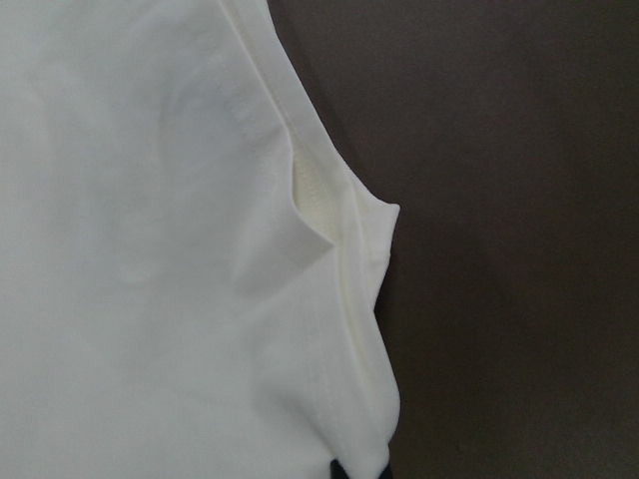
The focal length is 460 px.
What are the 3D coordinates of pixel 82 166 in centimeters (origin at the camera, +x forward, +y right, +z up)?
(23.3, -12.0, 3.6)

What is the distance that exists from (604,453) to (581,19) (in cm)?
18.3

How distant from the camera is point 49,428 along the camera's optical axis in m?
0.24

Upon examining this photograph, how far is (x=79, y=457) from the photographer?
0.762ft

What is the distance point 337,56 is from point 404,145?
51 millimetres

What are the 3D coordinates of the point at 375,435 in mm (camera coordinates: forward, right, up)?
(165, 20, -71)

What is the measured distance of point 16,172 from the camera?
24.5cm

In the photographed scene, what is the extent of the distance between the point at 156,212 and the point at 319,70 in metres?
0.10

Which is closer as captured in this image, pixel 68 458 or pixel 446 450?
pixel 446 450

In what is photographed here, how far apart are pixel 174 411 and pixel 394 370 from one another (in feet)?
0.35

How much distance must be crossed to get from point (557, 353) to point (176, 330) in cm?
17.5

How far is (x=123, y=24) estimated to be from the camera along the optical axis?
0.22 m

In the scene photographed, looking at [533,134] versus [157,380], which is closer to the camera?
[533,134]

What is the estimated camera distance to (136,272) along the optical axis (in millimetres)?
230

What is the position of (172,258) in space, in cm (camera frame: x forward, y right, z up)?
(22.6, -7.3, -1.0)

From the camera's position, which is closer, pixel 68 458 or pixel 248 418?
pixel 248 418

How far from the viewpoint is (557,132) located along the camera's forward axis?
0.642 ft

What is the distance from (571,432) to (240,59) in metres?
0.22

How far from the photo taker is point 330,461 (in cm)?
17.6

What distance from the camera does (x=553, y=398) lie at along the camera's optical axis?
0.20 metres

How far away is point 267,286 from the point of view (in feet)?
0.70
